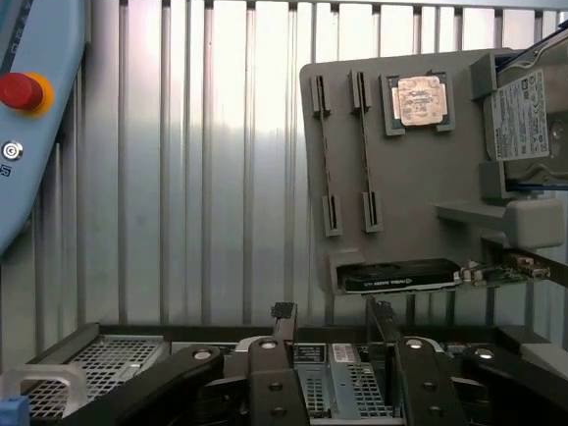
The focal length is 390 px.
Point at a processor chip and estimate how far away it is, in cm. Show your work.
Position in the image: (422, 92)
Opposite edges: (421, 76), (423, 124)
Size in the image = √((423 - 421)² + (124 - 76)²) = 48 px
True size ≈ 4.4 cm
Depth = focal length · true size / size in the image = 390 · 4.4 / 48 = 35.8 cm
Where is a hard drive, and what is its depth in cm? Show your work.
Position in the image: (547, 121)
Opposite edges: (543, 41), (552, 186)
Size in the image = √((552 - 543)² + (186 - 41)²) = 145 px
True size ≈ 10.3 cm
Depth = focal length · true size / size in the image = 390 · 10.3 / 145 = 27.7 cm
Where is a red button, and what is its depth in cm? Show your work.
Position in the image: (21, 91)
Opposite edges: (22, 74), (22, 109)
Size in the image = 109 - 74 = 35 px
True size ≈ 2.8 cm
Depth = focal length · true size / size in the image = 390 · 2.8 / 35 = 31.2 cm
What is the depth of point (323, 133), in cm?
35.6
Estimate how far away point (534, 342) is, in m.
0.331
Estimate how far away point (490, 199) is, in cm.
36.1
